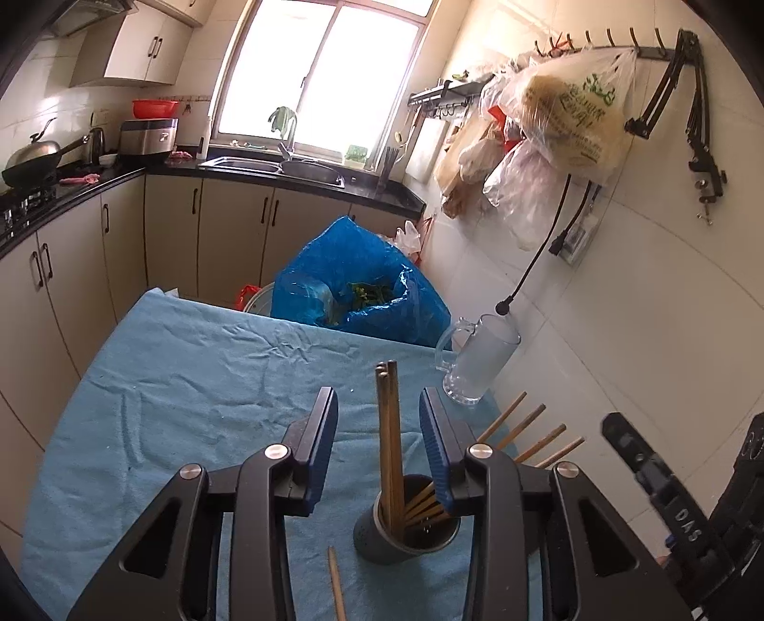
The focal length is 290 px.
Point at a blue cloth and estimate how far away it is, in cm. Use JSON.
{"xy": [186, 382], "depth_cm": 33.9}
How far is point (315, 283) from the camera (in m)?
0.727
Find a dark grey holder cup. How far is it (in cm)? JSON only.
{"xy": [372, 542], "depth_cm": 21.8}
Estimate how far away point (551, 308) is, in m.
0.556
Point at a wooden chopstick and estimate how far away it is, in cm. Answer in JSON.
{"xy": [330, 552], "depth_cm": 23.5}
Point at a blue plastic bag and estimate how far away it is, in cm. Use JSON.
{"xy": [311, 292], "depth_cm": 72.0}
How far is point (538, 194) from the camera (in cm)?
55.3
